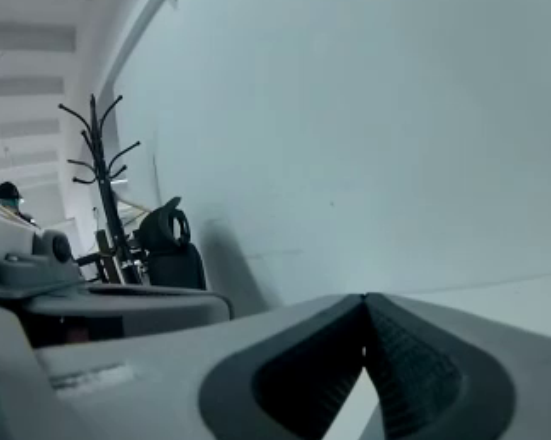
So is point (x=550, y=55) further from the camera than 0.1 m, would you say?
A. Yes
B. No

A. Yes

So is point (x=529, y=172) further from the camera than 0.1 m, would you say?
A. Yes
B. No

A. Yes

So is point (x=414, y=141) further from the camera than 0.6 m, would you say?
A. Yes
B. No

B. No

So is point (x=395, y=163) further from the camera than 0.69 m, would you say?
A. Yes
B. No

B. No

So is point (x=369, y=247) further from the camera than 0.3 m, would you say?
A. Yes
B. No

A. Yes

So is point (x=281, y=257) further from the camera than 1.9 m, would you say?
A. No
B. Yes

A. No

